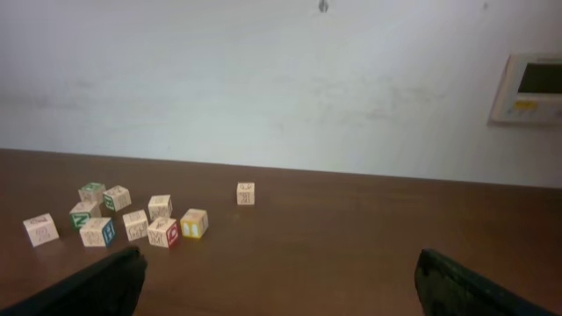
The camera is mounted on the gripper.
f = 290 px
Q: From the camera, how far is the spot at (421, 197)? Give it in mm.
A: 555 millimetres.
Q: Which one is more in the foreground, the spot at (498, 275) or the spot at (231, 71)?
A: The spot at (498, 275).
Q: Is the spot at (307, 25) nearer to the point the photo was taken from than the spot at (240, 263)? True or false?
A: False.
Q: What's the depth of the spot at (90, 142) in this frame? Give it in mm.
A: 704 millimetres.
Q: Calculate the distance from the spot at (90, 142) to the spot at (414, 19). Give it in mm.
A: 768 millimetres.
